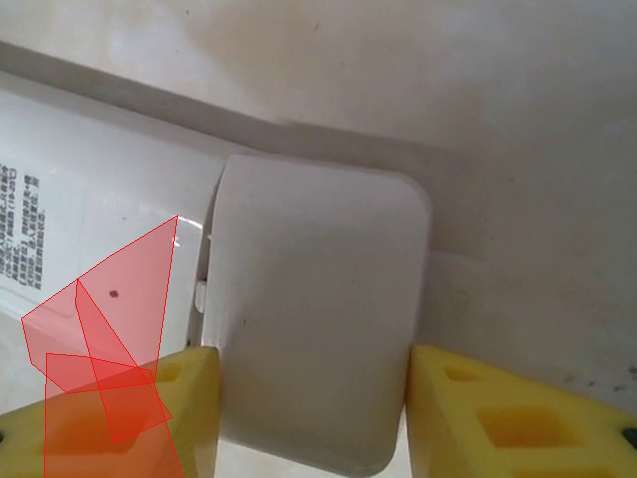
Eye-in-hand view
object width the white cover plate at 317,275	0.038 m
